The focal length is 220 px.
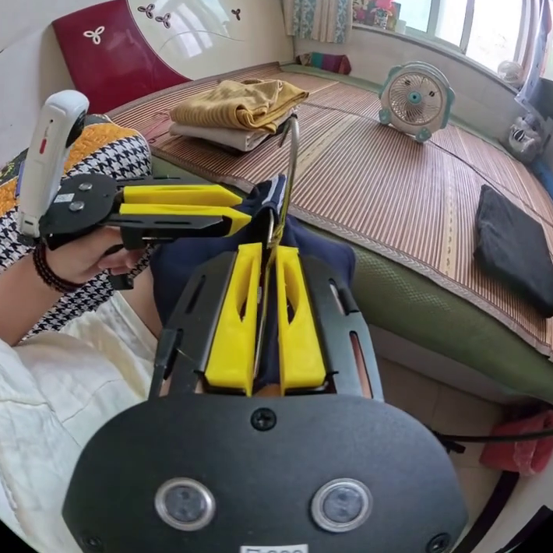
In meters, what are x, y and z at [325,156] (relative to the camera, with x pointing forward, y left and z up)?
(0.592, -0.154, 0.364)

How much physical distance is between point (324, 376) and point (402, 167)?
769 mm

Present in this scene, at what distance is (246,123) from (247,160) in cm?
12.2

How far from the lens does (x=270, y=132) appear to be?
52.3cm

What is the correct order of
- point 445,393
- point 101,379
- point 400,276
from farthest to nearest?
point 445,393 > point 400,276 > point 101,379

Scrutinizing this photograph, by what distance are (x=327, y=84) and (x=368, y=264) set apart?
1.441 m

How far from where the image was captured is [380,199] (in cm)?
51.0

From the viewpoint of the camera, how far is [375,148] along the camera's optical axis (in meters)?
0.639

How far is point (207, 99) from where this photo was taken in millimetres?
517

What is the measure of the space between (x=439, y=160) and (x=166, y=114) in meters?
1.215

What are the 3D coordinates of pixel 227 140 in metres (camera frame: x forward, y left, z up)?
(0.526, 0.136, 0.378)

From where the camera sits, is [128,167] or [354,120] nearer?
[128,167]

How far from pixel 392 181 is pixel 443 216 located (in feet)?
0.593

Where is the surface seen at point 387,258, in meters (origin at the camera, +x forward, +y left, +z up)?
(0.428, -0.236, 0.034)

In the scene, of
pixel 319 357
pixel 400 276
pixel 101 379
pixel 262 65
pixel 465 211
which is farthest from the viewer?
pixel 262 65

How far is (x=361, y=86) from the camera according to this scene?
1150mm

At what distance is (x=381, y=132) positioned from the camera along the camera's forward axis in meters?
0.716

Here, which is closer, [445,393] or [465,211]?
[465,211]

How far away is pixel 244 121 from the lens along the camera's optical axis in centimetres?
45.2

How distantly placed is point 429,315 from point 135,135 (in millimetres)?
901

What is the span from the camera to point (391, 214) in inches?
19.07

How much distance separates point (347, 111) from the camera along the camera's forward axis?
2.651 feet

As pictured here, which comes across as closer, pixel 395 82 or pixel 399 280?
pixel 399 280
